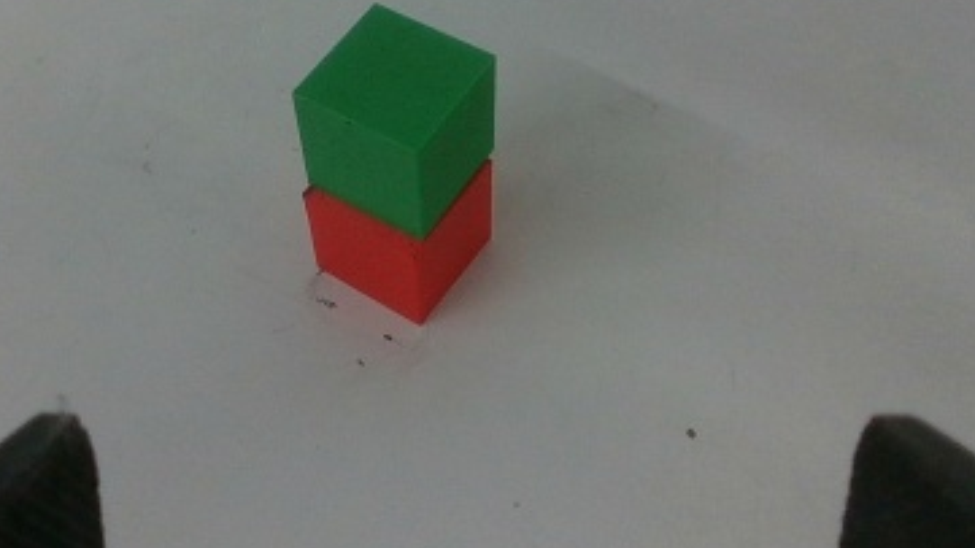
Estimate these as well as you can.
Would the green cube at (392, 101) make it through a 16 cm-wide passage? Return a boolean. True
